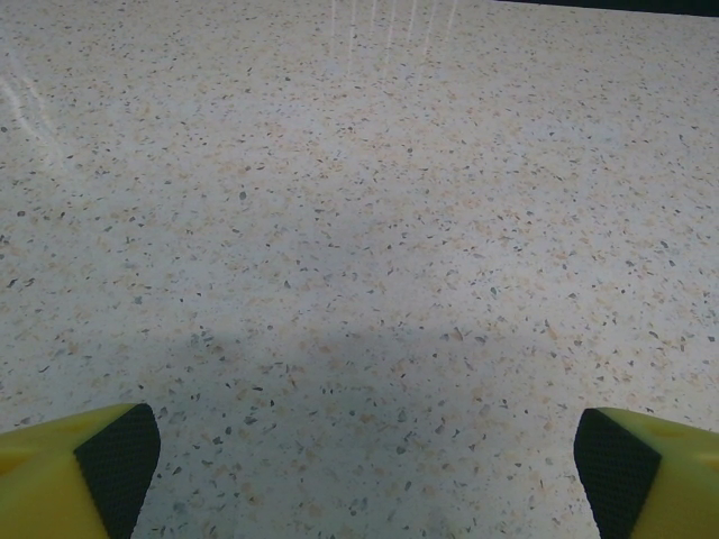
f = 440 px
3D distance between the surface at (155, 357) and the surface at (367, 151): 15 cm.
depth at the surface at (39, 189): 21 cm.
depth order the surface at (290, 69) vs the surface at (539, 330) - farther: The surface at (290, 69).
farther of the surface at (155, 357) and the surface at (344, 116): The surface at (344, 116).
